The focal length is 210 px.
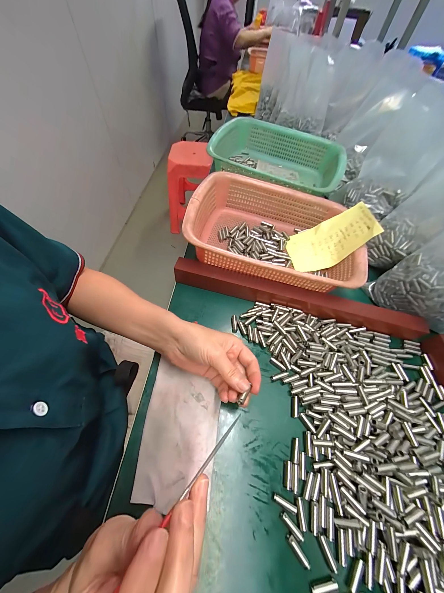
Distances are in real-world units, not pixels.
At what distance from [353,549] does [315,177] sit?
0.67 m

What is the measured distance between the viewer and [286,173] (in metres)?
0.55

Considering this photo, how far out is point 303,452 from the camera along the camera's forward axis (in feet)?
0.80

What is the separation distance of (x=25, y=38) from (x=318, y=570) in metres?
1.77

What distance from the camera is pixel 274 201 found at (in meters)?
0.44

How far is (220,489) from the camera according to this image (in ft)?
0.73

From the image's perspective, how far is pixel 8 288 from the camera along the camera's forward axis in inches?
6.41

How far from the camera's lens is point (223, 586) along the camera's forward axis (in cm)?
18.6

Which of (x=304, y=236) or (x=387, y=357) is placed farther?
(x=304, y=236)

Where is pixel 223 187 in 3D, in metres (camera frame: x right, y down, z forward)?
(0.003, -0.222, 0.430)

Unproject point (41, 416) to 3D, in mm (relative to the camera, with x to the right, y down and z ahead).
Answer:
(-130, 86, 152)

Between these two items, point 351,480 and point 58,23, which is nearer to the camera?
point 351,480

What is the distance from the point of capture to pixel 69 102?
111.8 centimetres

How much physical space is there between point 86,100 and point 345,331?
165.9 centimetres

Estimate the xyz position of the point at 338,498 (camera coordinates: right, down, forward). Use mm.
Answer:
(122, 211, 220)

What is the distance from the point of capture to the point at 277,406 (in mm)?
274

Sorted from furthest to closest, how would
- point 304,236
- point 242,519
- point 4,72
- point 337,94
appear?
1. point 4,72
2. point 337,94
3. point 304,236
4. point 242,519

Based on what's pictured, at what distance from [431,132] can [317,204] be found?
216mm

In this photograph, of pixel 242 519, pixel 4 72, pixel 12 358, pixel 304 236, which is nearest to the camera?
pixel 12 358

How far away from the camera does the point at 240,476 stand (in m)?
0.23

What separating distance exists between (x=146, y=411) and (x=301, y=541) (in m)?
0.20

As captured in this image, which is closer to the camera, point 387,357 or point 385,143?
point 387,357

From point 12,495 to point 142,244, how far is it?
171.3 centimetres
